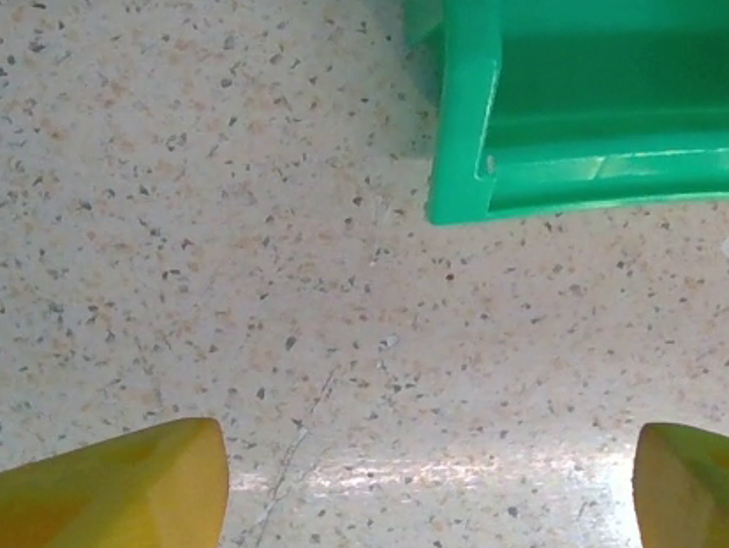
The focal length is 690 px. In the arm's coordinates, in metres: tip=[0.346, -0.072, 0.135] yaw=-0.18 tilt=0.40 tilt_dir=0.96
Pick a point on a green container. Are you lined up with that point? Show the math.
Green container: pixel (726, 36)
Spot straight below the gripper: (361, 274)
Gap right in the image ≈ 0.118 m
Gap up in the image ≈ 0.074 m
Image right, in the arm's axes = (cos(yaw), sin(yaw)) = (cos(-0.18), sin(-0.18)) = (0.984, -0.179)
Image up, in the arm's axes = (-sin(yaw), cos(yaw)) = (0.179, 0.984)
Move = gap right × image right + gap up × image up = 0.118 × (0.984, -0.179) + 0.074 × (0.179, 0.984) = (0.129, 0.052) m
Goal = tip + move = (0.346, -0.072) + (0.129, 0.052) = (0.475, -0.020) m
Length of the move = √(0.129² + 0.052²) = 0.139 m
Lined up (within 0.02 m)? 0.139 ≥ 0.02, so no
